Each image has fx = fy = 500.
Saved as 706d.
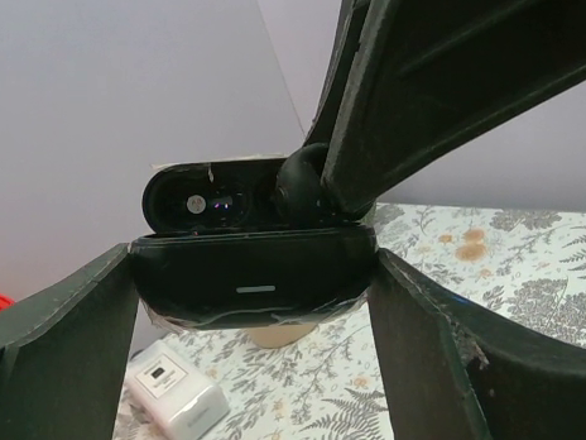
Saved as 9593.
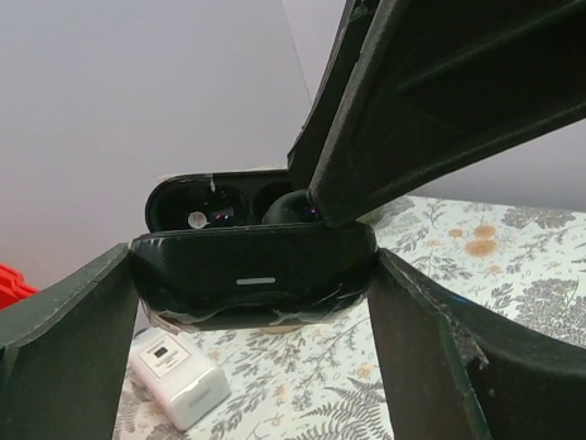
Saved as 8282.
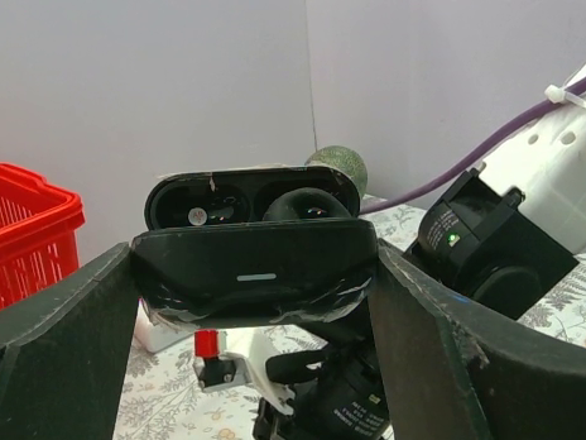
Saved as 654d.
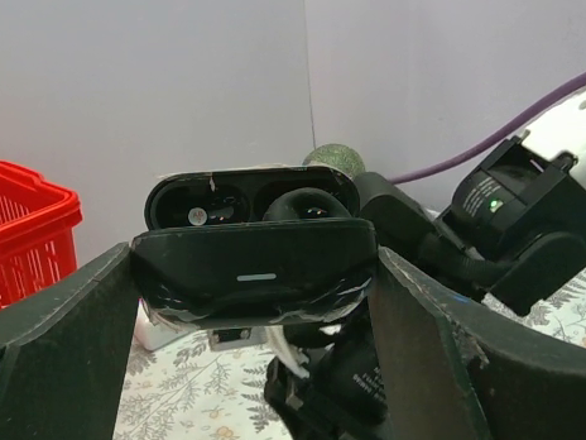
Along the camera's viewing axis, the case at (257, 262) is 127mm out.
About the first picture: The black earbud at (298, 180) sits 137mm from the camera.
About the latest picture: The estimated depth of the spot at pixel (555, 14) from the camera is 680mm.
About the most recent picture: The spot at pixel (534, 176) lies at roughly 295mm from the camera.
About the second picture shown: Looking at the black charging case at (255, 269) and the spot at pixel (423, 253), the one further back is the spot at pixel (423, 253).
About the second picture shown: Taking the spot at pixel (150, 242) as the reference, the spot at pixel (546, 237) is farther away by 537mm.
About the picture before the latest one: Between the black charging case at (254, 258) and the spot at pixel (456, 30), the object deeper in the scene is the spot at pixel (456, 30).
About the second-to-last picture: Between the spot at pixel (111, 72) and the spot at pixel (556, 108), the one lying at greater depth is the spot at pixel (111, 72).
